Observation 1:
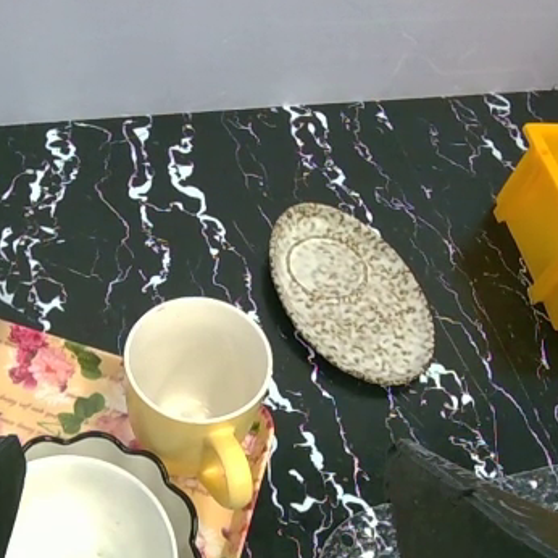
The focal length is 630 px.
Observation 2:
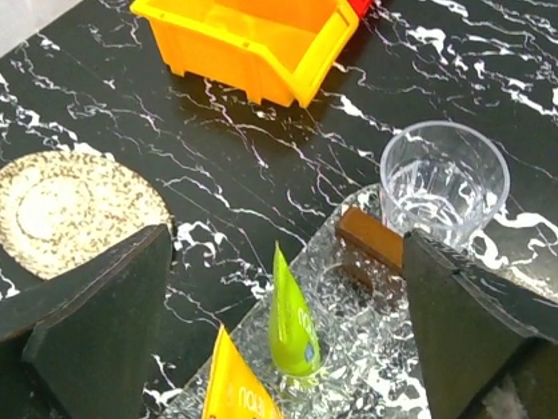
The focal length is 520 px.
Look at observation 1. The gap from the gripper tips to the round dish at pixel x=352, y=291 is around 38.0 cm.
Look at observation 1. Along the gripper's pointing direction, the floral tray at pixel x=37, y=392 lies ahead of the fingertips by 18.9 cm.
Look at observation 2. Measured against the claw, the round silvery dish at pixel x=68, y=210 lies left.
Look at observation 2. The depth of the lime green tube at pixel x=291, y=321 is 24.8 cm.
